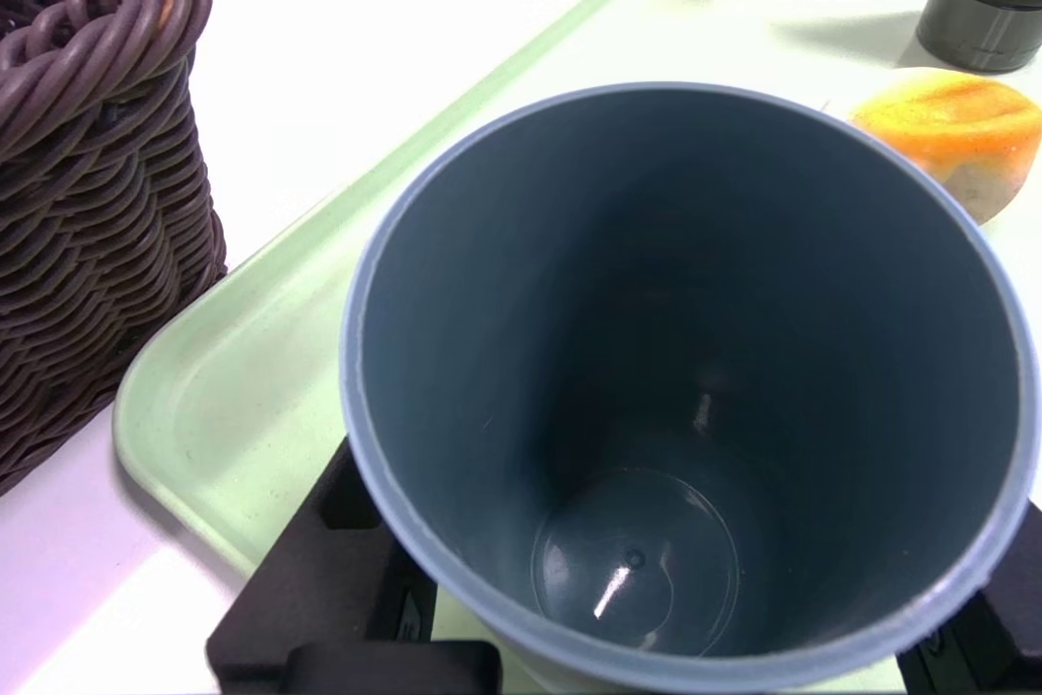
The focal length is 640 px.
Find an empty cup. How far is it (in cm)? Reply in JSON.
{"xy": [686, 345], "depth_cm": 14.8}
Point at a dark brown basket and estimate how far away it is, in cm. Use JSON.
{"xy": [55, 246], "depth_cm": 13.7}
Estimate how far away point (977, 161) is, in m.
0.181
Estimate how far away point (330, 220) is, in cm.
21.6
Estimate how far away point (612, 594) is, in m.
0.161
